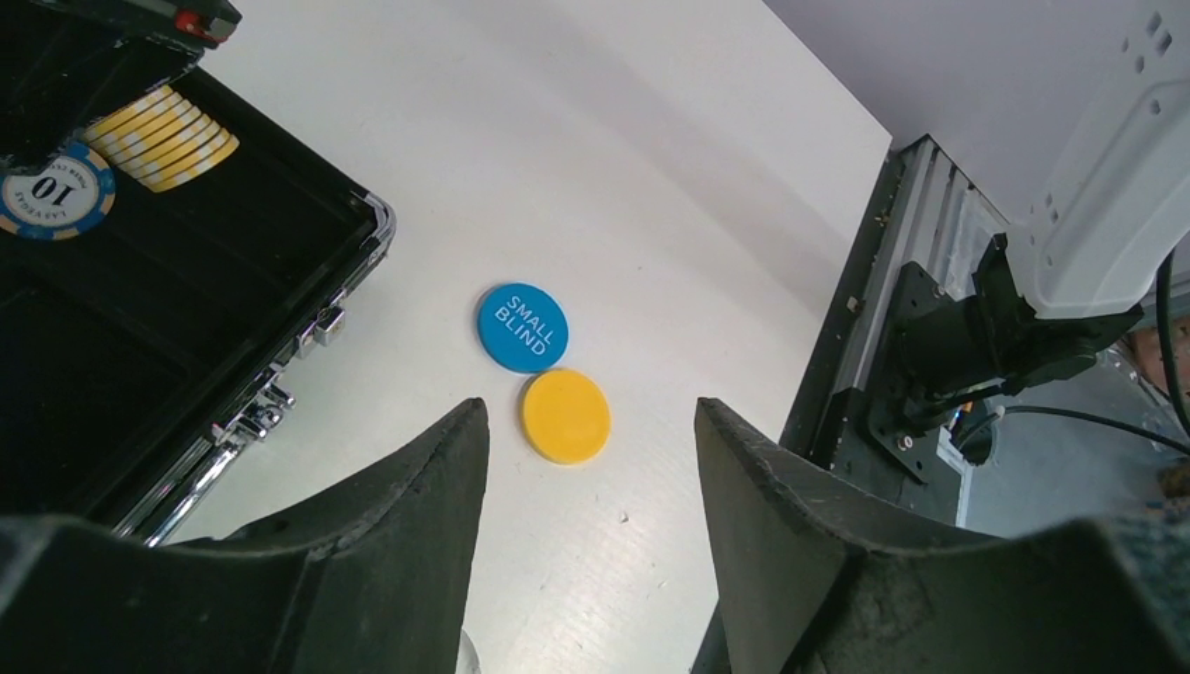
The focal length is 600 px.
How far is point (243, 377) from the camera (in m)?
0.216
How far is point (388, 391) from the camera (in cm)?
27.9
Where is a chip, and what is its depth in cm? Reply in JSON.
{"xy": [55, 204], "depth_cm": 21.9}
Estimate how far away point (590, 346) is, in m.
0.342
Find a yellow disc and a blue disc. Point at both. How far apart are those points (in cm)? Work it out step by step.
Yellow disc: pixel (563, 407), depth ≈ 31.4 cm
Blue disc: pixel (522, 319), depth ≈ 32.0 cm
Gap across the image ≈ 5.1 cm
Depth gap = 32.0 - 31.4 = 0.6 cm
Total distance = √(gap across the image² + depth gap²) = √(5.1² + 0.6²) = 5.1 cm
